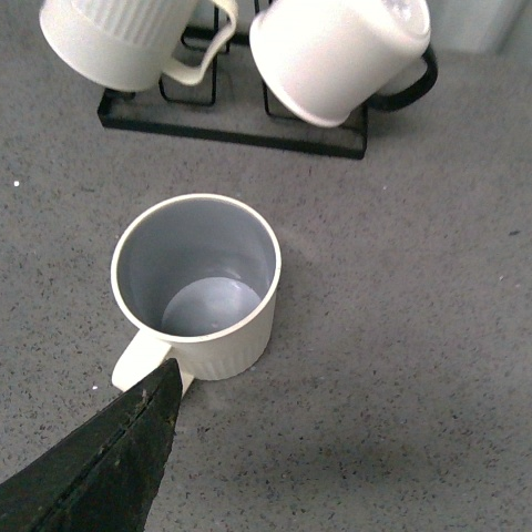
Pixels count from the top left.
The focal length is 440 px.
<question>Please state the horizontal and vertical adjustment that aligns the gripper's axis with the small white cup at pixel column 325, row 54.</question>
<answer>Move the gripper 5 millimeters left and 50 millimeters up.</answer>
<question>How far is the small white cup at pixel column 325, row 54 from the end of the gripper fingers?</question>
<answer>227 millimeters from the fingertips.</answer>
